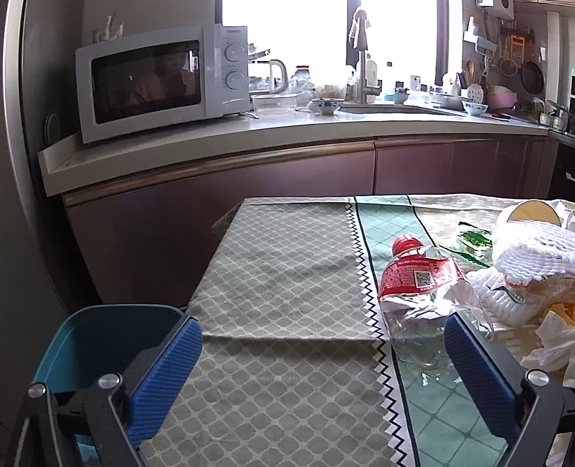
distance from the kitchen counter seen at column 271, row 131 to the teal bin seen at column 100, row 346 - 0.49 m
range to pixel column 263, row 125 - 0.62 m
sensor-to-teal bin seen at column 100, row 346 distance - 0.32 m
